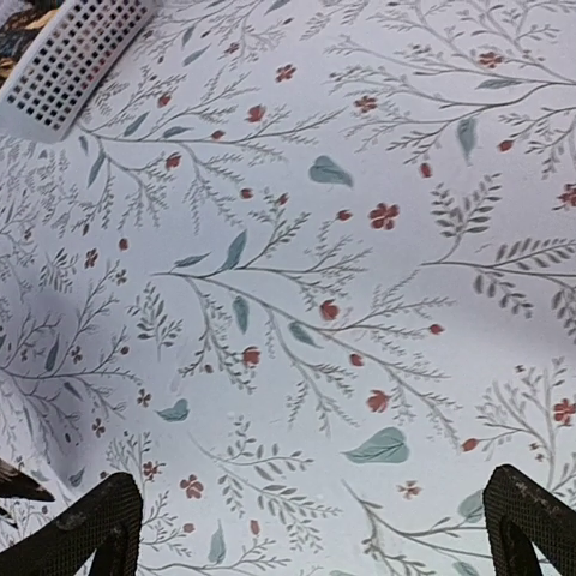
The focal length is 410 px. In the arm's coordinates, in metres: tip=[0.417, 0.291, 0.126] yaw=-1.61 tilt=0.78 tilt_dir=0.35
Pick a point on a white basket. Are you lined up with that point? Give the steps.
White basket: at (37, 105)
Spot straight below the gripper: (390, 442)
Offset right in the picture ≈ -0.290 m
Offset up in the picture ≈ 0.279 m
Picture right, in the arm's axes = (cos(yaw), sin(yaw)) = (cos(-1.61), sin(-1.61)) = (-0.039, -0.999)
Picture up, in the arm's axes = (-sin(yaw), cos(yaw)) = (0.999, -0.039)
Move = offset right * picture right + offset up * picture up = -0.290 * (-0.039, -0.999) + 0.279 * (0.999, -0.039) = (0.290, 0.279) m
New position = tip + move = (0.417, 0.291) + (0.290, 0.279) = (0.707, 0.570) m
Distance to move = sqrt(0.290^2 + 0.279^2) = 0.402 m
Lined up (within 0.02 m)? 0.402 >= 0.02, so no
